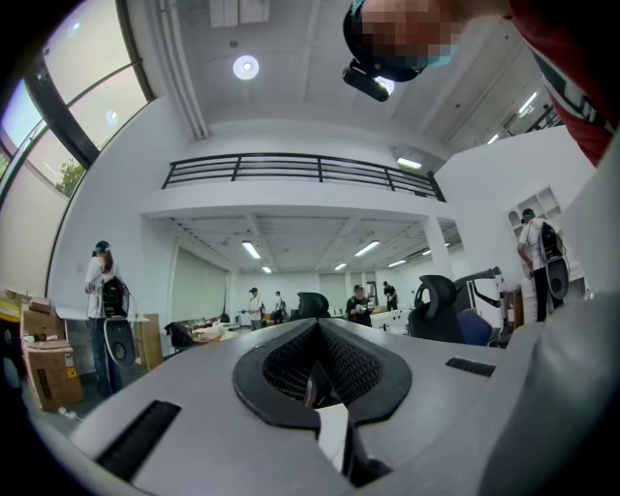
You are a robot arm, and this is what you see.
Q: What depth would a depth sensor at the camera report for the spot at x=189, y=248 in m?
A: 2.93 m
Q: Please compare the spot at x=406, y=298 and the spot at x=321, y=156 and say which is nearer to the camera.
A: the spot at x=321, y=156
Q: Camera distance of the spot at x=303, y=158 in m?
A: 2.49 m
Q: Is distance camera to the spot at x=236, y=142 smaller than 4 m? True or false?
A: true
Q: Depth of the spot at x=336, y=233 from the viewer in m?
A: 3.44 m
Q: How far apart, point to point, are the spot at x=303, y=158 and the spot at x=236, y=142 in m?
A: 1.58 m
